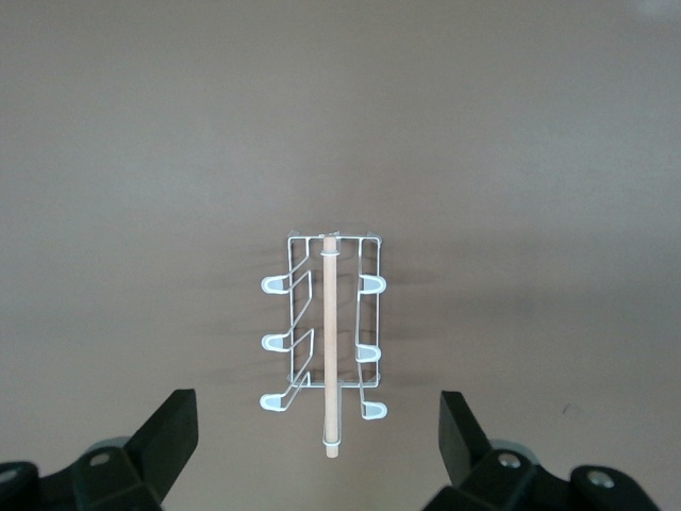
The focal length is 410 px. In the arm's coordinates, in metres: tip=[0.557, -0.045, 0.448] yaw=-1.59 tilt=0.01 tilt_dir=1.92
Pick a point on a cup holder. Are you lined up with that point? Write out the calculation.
Cup holder: pixel (331, 342)
Spot straight below the gripper: (337, 294)
Offset right in the picture ≈ -0.008 m
Offset up in the picture ≈ -0.051 m
Picture right, in the arm's axes = (cos(yaw), sin(yaw)) = (cos(-1.59), sin(-1.59)) = (-0.019, -1.000)
Picture up, in the arm's axes = (-sin(yaw), cos(yaw)) = (1.000, -0.019)
Move = offset right × picture right + offset up × picture up = -0.008 × (-0.019, -1.000) + (-0.051) × (1.000, -0.019) = (-0.051, 0.009) m
Goal = tip + move = (0.557, -0.045) + (-0.051, 0.009) = (0.506, -0.036) m
Length of the move = √((-0.051)² + 0.009²) = 0.052 m
Lined up (within 0.02 m)? 0.052 ≥ 0.02, so no
